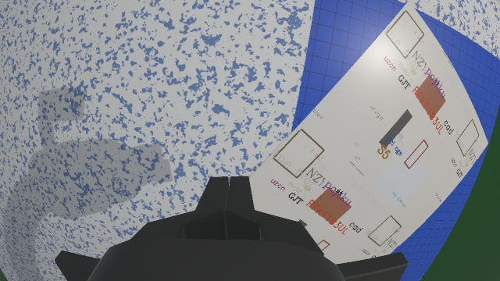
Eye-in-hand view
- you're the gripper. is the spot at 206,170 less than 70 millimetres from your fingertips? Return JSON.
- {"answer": false}
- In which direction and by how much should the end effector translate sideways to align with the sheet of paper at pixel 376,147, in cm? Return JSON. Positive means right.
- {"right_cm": 12.7}
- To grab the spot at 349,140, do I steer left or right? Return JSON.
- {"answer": "right"}
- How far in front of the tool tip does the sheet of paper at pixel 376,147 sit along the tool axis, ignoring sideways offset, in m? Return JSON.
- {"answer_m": 0.097}
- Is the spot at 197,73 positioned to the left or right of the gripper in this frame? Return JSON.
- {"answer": "left"}
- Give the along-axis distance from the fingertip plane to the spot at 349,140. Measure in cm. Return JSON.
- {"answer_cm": 9.7}
